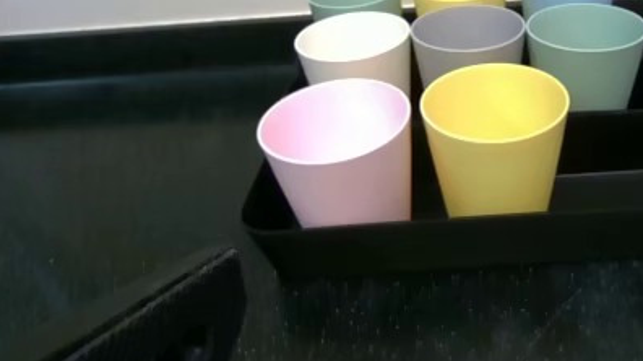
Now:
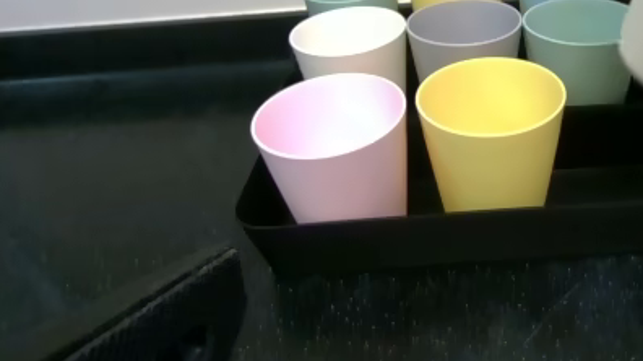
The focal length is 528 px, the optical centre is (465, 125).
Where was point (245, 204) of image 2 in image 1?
[251, 208]
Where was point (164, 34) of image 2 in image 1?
[170, 38]
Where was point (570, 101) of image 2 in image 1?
[574, 107]
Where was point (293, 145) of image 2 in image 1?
[298, 150]
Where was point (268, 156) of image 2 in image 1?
[274, 161]
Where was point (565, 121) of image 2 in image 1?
[569, 127]
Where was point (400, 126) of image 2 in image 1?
[404, 131]
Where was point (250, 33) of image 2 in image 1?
[256, 37]
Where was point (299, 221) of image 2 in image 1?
[304, 226]
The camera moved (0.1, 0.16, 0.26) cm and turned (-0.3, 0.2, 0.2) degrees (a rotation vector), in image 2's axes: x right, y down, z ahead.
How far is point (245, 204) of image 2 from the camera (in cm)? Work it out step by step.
Match in image 1: (251, 208)
Lens distortion: small
With the camera's turn undone = (251, 208) rotated by (0.3, -0.2, -0.2) degrees = (249, 206)
Shift in x = 249 − 245 = 4 px, too small to triangulate
Depth ≈ 29.2 cm
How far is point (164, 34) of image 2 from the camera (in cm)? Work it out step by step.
Match in image 1: (170, 38)
Lens distortion: small
With the camera's turn undone = (170, 38) rotated by (0.3, -0.2, -0.2) degrees = (167, 36)
Shift in x = 167 − 164 = 3 px, too small to triangulate
Depth ≈ 52.9 cm
